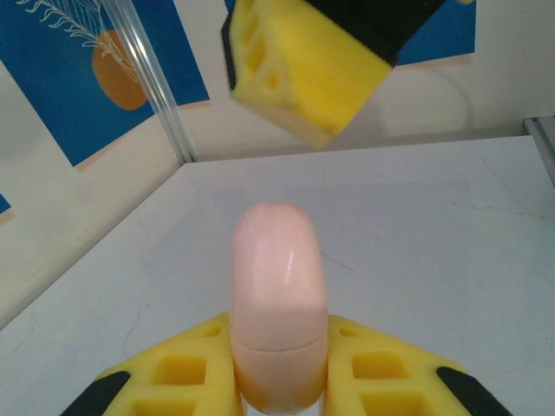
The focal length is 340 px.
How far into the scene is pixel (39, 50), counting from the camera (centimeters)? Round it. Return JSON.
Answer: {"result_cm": 58}
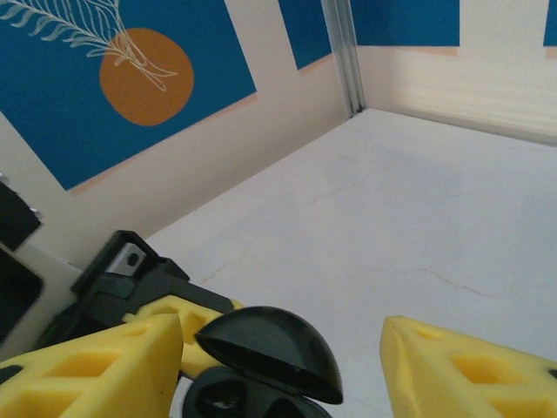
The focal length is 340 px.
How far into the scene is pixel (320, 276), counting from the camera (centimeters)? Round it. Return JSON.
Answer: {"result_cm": 44}
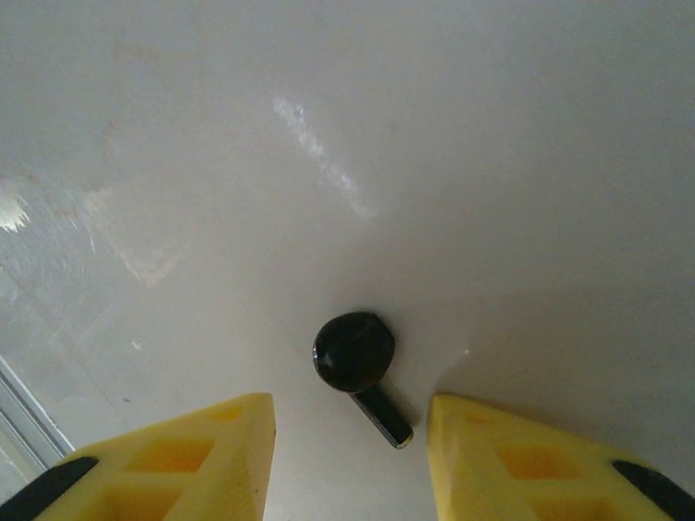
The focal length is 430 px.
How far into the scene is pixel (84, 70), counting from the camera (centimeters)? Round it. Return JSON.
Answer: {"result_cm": 10}
